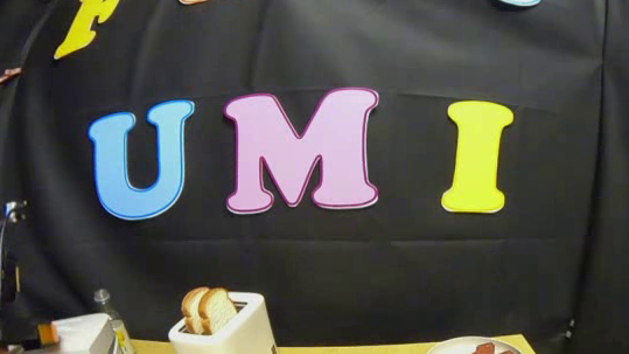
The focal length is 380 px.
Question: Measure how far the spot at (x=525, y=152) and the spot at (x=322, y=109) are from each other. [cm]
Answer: 52.1 cm

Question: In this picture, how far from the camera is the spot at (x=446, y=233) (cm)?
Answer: 85.7 cm

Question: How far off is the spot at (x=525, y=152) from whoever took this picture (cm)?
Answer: 84.2 cm

